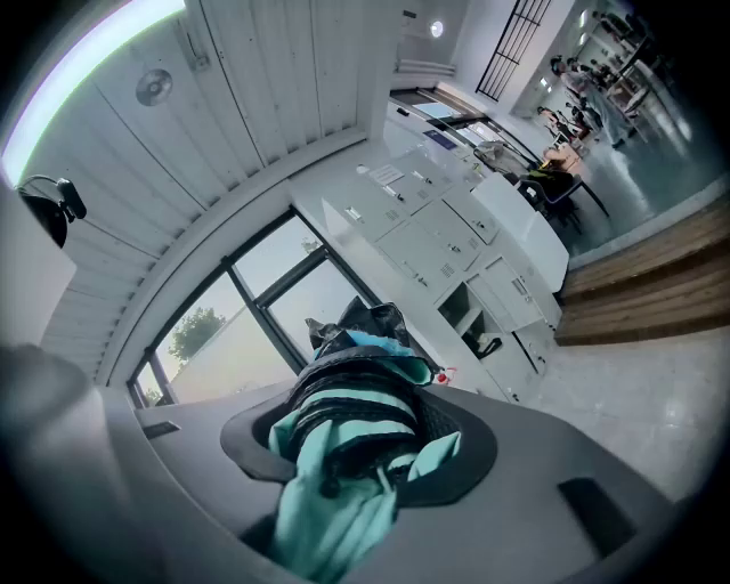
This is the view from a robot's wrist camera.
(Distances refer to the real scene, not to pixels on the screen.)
(1) What's the length of the vector from the spot at pixel (325,257) to the spot at pixel (430,137)? A rough figure will do.
Solution: Looks like 2.3 metres.
(2) Not the pixel distance, the real one: how far is the spot at pixel (327,191) from the spot at pixel (496,200)? A rough figure will do.
Solution: Just about 1.4 metres.
(3) Tell me the distance from the viewpoint to the spot at pixel (241,321). A rough figure will do.
Solution: About 1.4 metres from the camera.
(4) In this image, which is closer: the spot at pixel (496,200) or the spot at pixel (430,137)?
Solution: The spot at pixel (496,200) is closer.
(5) In this picture, how far from the camera is the spot at pixel (327,191)? A rough figure will do.
Solution: Its depth is about 1.5 metres.
(6) At what distance from the camera does the spot at pixel (325,257) appear? A rough figure will do.
Solution: Looks like 1.6 metres.
